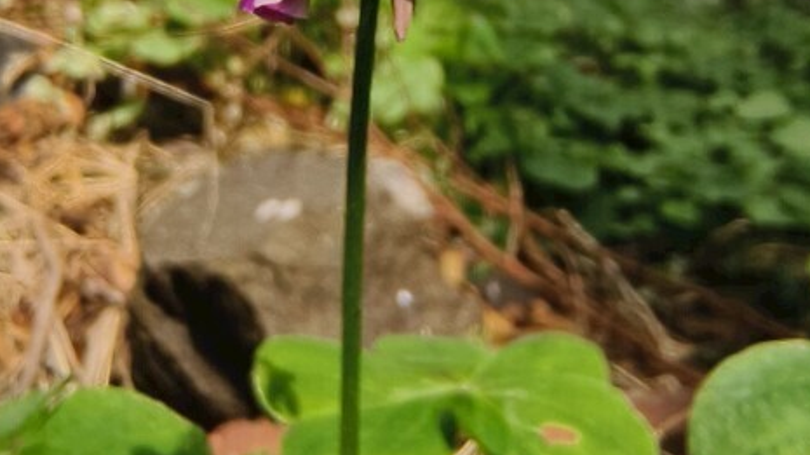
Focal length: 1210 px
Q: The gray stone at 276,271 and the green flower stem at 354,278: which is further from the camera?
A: The gray stone.
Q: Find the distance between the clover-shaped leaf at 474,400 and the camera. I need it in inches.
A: 4.9in.
